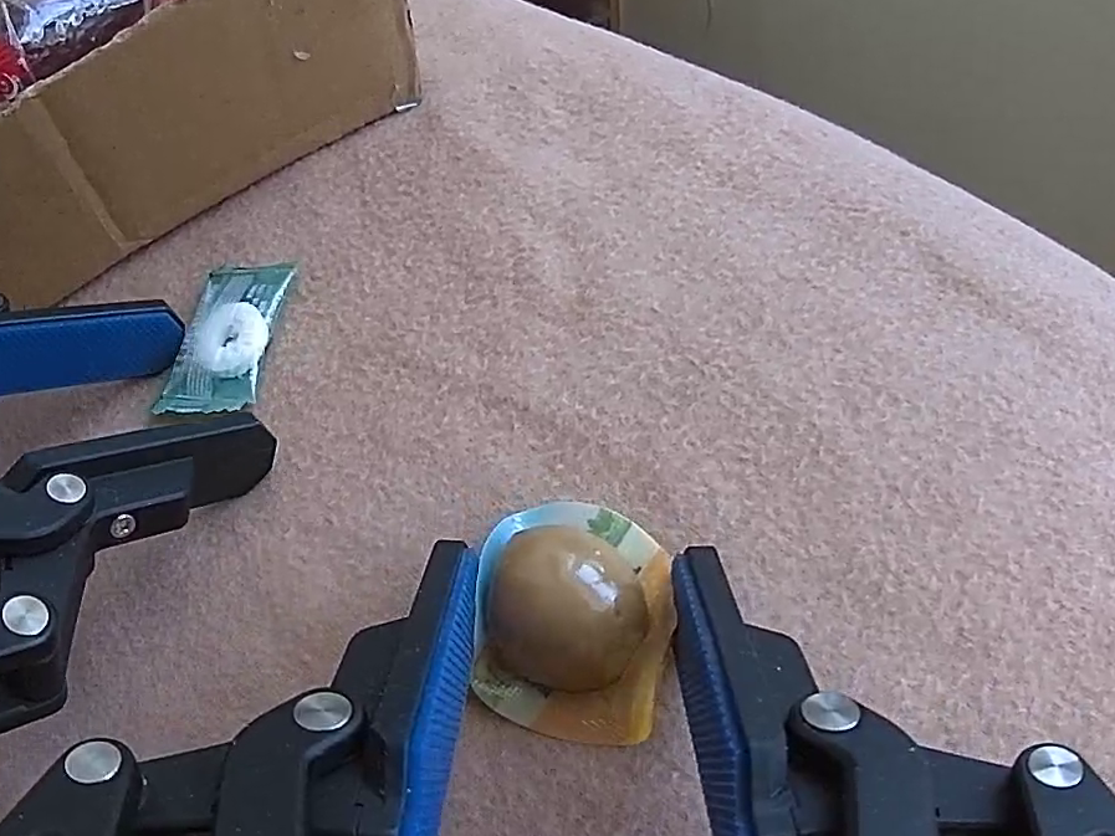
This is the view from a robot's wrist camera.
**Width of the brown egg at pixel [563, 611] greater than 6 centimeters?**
No

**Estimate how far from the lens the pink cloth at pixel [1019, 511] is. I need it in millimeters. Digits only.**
130

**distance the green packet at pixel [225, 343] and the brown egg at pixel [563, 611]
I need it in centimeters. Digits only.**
10.0

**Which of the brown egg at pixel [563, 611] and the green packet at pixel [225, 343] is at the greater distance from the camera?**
green packet

